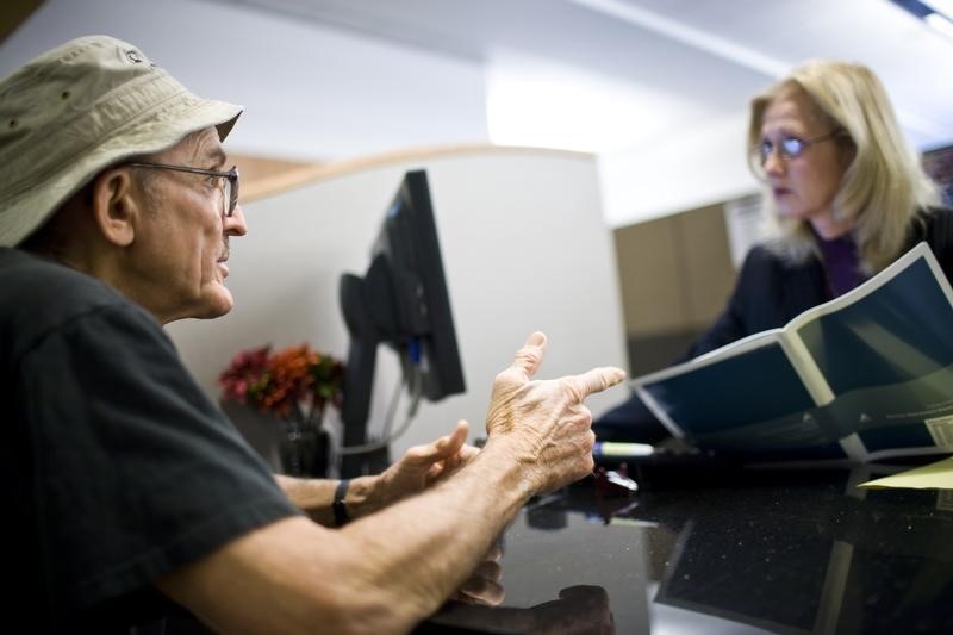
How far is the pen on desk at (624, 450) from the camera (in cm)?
102.7
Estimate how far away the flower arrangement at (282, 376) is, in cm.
142.2
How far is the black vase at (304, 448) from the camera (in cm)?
138.5
